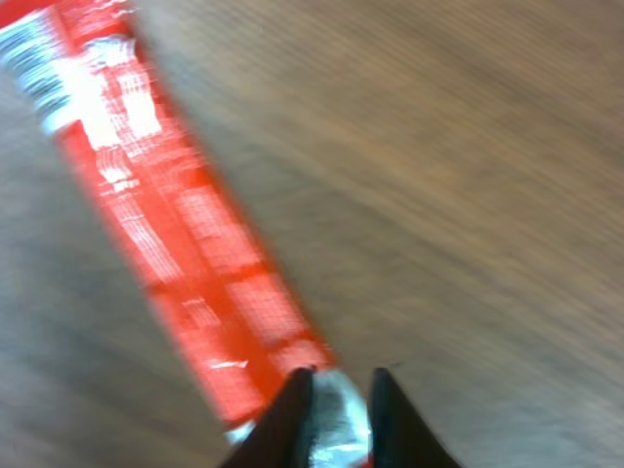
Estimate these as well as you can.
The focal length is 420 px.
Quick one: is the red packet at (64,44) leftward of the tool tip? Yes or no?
yes
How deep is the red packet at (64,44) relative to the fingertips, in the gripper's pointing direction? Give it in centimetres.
4.4
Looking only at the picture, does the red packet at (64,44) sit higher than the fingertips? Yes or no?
yes
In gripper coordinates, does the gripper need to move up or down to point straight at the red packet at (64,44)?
up
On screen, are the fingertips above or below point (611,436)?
above
